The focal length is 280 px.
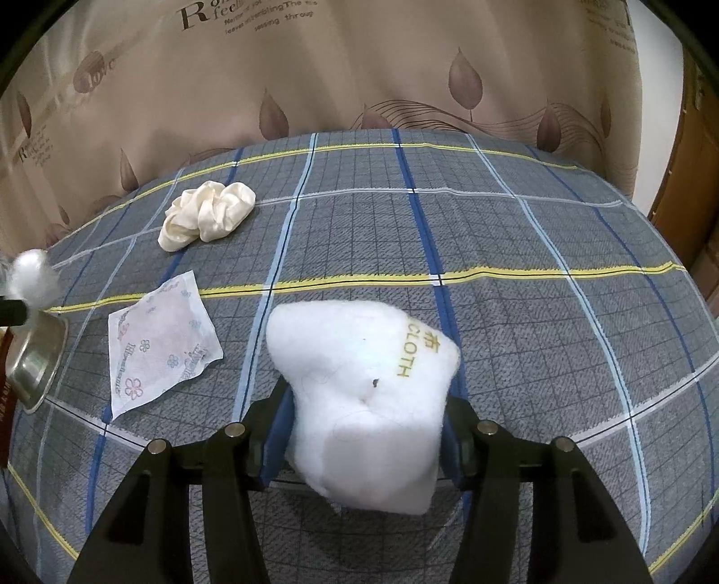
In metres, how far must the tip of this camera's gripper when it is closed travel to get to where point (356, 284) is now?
0.058

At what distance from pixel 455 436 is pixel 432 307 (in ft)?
0.272

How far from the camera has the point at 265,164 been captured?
28.7 centimetres

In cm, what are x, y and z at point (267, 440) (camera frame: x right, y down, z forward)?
(-2.7, 4.0, 7.2)

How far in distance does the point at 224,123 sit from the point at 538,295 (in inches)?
16.33

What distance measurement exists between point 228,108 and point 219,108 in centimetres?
1.2

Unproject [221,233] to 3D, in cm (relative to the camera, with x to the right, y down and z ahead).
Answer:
(-11.1, -5.8, 20.1)

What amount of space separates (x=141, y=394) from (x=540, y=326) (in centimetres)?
22.5

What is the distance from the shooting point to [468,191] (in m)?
0.224

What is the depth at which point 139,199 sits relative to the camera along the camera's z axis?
0.307m

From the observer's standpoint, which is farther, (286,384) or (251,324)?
(251,324)

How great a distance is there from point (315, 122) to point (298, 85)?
5.9 centimetres

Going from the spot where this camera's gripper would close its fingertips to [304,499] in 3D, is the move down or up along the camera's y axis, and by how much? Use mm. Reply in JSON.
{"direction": "down", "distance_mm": 42}

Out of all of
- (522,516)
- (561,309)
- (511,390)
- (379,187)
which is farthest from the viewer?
(379,187)

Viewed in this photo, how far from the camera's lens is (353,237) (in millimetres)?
189

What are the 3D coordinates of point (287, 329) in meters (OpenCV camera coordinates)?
(-0.024, 0.008, 0.090)

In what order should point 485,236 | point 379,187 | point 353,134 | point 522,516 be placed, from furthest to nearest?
point 353,134, point 379,187, point 485,236, point 522,516

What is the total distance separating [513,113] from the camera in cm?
28.3

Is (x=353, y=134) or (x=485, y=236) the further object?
(x=353, y=134)

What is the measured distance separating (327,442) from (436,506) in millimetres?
54

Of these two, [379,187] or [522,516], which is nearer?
[522,516]

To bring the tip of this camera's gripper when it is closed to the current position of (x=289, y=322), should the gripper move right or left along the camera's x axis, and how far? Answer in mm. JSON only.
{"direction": "left", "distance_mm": 24}

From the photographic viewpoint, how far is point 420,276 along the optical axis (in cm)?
16.1

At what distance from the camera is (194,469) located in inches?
2.37

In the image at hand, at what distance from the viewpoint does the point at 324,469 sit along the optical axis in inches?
3.02

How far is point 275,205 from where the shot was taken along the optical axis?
0.228 metres

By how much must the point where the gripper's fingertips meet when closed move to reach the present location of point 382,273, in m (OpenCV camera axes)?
(0.013, -0.055, 0.035)
